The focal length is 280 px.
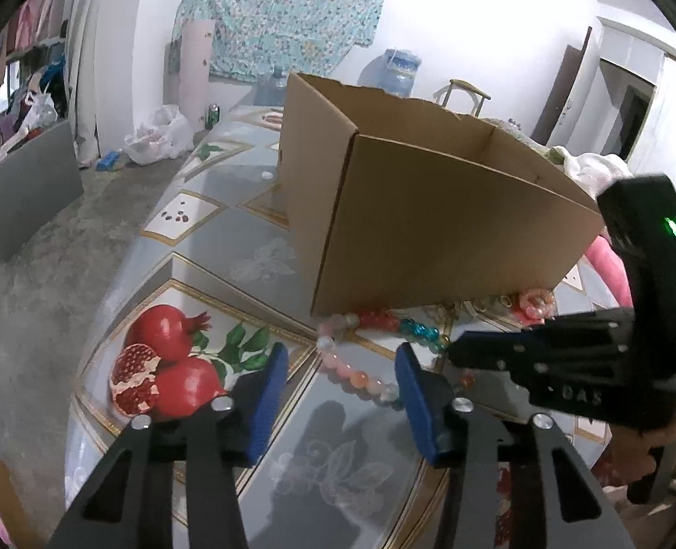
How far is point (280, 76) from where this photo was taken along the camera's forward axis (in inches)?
55.07

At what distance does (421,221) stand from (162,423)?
131mm

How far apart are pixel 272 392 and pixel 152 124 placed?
1648 millimetres

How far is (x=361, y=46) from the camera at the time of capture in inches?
54.16

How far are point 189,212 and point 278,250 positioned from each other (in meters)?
0.089

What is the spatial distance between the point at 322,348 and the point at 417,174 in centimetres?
10.1

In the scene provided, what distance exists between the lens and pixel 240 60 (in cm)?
130.8

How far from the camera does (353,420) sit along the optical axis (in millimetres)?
126

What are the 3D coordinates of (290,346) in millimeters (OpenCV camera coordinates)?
(-26, 39, 149)

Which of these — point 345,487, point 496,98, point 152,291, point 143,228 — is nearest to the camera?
point 345,487

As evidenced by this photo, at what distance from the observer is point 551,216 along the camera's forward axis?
14.4 centimetres

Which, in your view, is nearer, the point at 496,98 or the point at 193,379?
the point at 193,379

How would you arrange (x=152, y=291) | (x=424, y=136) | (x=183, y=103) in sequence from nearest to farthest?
(x=152, y=291), (x=424, y=136), (x=183, y=103)

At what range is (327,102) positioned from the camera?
0.117 metres

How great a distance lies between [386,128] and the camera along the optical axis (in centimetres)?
30.1

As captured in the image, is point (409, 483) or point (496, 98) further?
point (496, 98)

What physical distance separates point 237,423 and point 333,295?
9.2 cm

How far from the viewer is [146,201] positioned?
0.887m

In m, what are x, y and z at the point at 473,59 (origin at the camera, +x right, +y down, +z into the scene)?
(0.977, -1.573, 1.415)

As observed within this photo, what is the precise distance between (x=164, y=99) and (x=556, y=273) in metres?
2.005

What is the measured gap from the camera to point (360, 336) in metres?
0.163

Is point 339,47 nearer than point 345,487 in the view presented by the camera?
No

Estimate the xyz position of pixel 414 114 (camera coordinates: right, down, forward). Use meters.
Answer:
(0.092, -0.193, 0.290)
